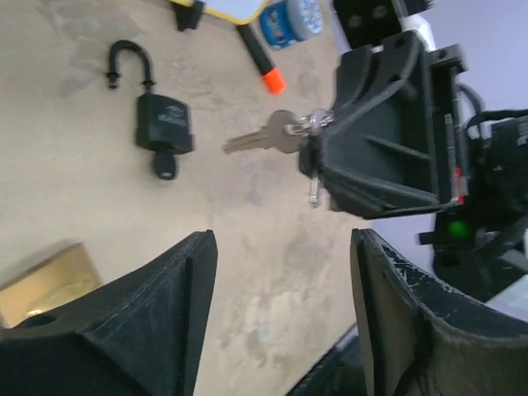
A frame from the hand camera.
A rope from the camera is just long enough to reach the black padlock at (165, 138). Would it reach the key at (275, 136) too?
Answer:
Yes.
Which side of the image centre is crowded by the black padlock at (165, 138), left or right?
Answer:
Left.
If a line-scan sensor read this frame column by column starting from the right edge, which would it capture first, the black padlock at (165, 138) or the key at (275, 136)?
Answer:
The key.
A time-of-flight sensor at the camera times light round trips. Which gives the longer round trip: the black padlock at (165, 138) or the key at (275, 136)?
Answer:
The black padlock.
